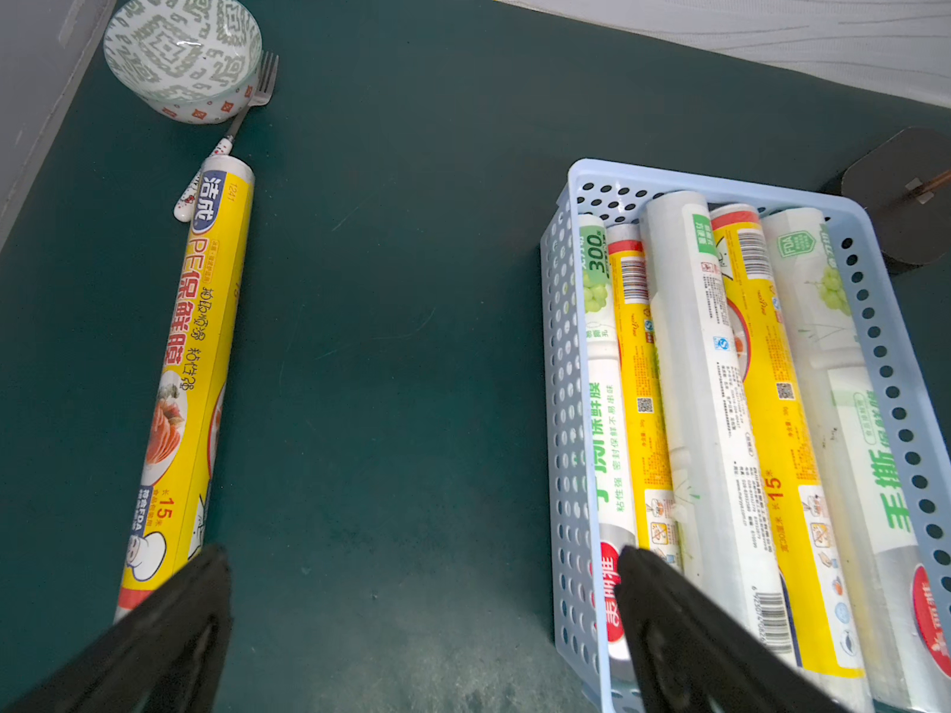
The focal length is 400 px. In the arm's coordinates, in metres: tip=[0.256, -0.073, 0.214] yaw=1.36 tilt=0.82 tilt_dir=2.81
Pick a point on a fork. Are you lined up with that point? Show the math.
Fork: pixel (257, 98)
Spot straight below the gripper: (394, 520)
Offset right in the image ~ -0.137 m
Offset up in the image ~ 0.341 m
Image right, in the arm's axes = (cos(yaw), sin(yaw)) = (cos(1.36), sin(1.36)) = (0.209, 0.978)
Image up, in the arm's axes = (-sin(yaw), cos(yaw)) = (-0.978, 0.209)
Move = offset right * image right + offset up * image up = -0.137 * (0.209, 0.978) + 0.341 * (-0.978, 0.209) = (-0.362, -0.063) m
Goal = tip + move = (0.256, -0.073) + (-0.362, -0.063) = (-0.106, -0.136) m
Length of the move = sqrt((-0.362)**2 + (-0.063)**2) = 0.367 m
Lined up (within 0.02 m)? 0.367 >= 0.02, so no
